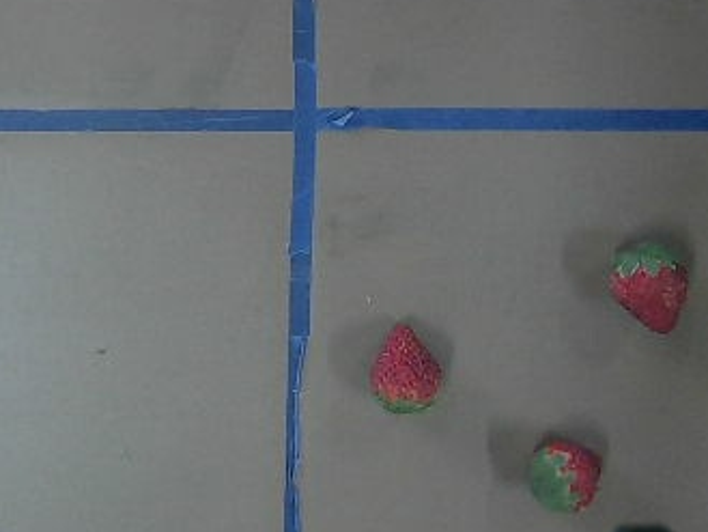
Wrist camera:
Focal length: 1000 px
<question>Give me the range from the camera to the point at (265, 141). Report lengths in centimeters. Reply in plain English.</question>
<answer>Estimated at 44.8cm.</answer>
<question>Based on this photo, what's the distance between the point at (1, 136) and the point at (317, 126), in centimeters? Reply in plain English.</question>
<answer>Looks like 14.3cm.</answer>
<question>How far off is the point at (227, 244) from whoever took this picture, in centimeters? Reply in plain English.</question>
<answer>About 45.6cm.</answer>
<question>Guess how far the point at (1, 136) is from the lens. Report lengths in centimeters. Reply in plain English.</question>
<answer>Maybe 43.1cm.</answer>
